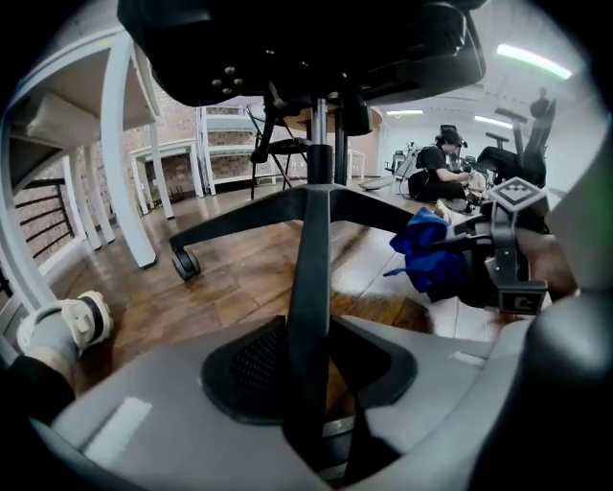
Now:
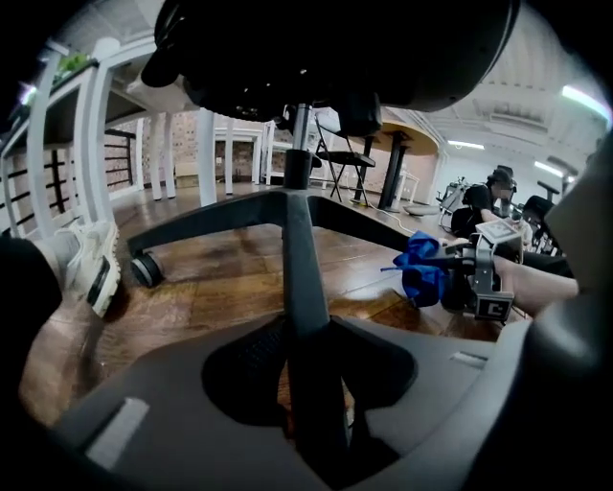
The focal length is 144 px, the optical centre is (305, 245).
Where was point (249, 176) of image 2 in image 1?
[192, 191]
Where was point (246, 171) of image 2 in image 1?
[188, 186]
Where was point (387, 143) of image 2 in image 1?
[329, 123]
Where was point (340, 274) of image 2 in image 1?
hidden
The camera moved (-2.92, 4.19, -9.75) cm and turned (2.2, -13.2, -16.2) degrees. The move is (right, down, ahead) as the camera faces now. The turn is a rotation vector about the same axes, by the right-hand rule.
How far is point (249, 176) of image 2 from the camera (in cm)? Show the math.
Same point in image 1: (192, 191)
Lens distortion: too large to triangulate
Depth: about 230.9 cm
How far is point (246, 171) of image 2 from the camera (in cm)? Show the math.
Same point in image 1: (188, 186)
Lens distortion: too large to triangulate
Depth: about 225.0 cm
